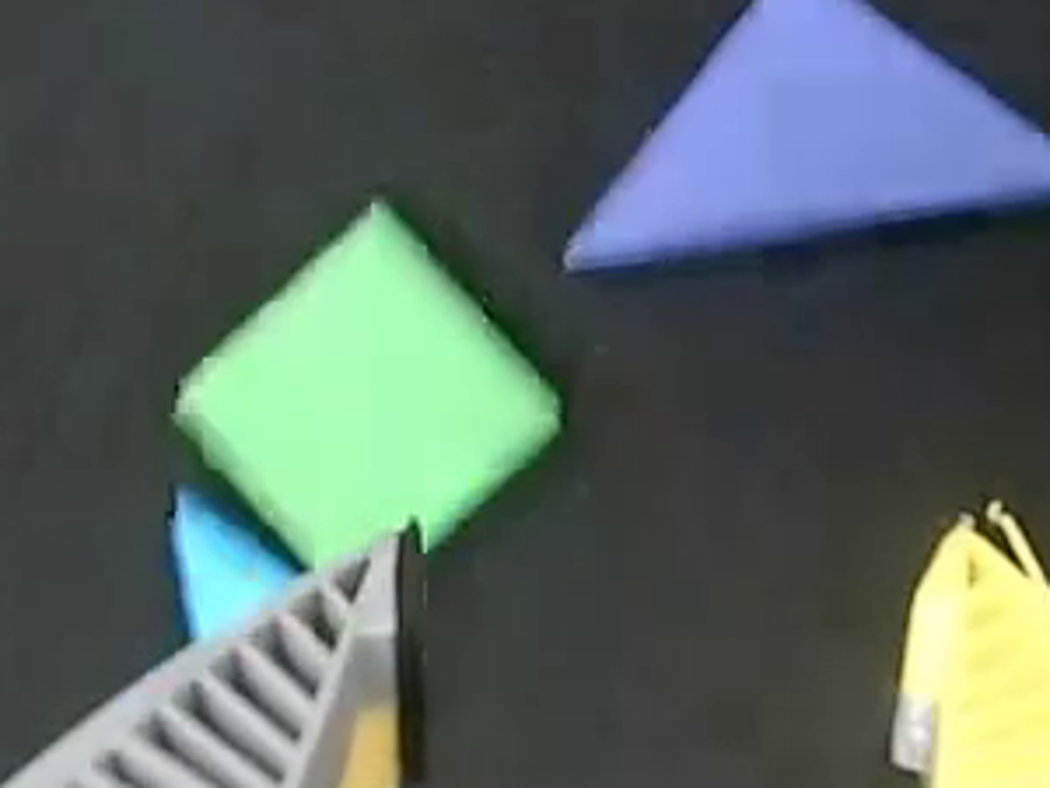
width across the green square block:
39 millimetres
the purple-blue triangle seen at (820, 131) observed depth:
200 millimetres
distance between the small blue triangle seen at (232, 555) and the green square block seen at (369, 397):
27 millimetres
